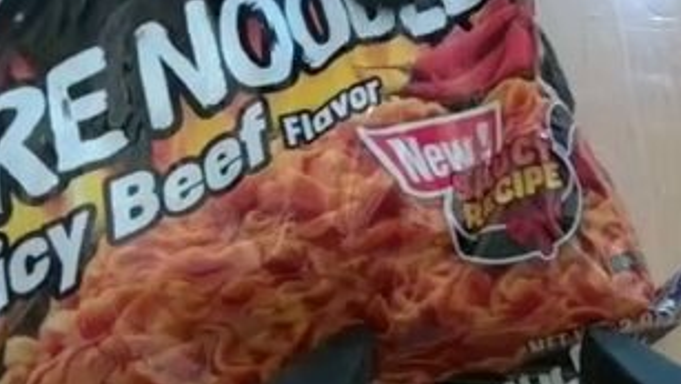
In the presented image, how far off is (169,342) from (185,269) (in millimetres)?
10

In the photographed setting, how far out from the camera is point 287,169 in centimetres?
10.3

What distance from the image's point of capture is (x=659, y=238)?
0.140 meters

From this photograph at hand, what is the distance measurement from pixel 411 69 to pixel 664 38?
100 millimetres

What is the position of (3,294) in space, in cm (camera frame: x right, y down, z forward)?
(-4.5, 1.4, 10.0)

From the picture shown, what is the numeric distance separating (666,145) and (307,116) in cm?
9.2

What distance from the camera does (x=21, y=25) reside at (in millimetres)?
111

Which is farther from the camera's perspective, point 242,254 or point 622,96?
point 622,96

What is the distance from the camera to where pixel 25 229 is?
101 mm

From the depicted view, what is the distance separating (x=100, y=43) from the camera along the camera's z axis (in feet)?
0.356

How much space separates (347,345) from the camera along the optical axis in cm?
9.6

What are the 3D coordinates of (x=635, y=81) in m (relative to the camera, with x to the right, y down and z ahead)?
(0.071, -0.027, 0.167)

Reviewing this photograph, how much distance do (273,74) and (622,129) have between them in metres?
0.089

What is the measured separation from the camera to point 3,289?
100 mm

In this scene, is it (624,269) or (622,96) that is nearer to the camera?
(624,269)

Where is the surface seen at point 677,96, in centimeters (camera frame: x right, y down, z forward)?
(8.0, -2.3, 16.4)

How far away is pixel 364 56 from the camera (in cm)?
10.9

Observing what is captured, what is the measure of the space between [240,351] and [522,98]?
0.056 meters

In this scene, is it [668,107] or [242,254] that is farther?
[668,107]

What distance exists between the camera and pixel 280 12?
11.0 centimetres

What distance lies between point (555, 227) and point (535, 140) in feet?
0.045
